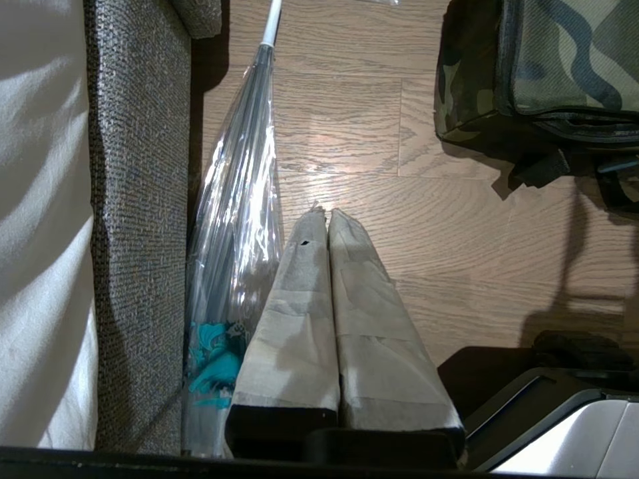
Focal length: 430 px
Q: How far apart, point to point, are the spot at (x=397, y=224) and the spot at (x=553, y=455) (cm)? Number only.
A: 31.5
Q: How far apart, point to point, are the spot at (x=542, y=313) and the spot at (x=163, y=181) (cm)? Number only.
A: 51.5
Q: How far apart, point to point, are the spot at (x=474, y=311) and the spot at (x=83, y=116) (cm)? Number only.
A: 52.2
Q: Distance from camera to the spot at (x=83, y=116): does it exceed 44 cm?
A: no
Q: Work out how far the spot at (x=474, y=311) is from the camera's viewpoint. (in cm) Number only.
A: 59.6
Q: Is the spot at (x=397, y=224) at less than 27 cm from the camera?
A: no
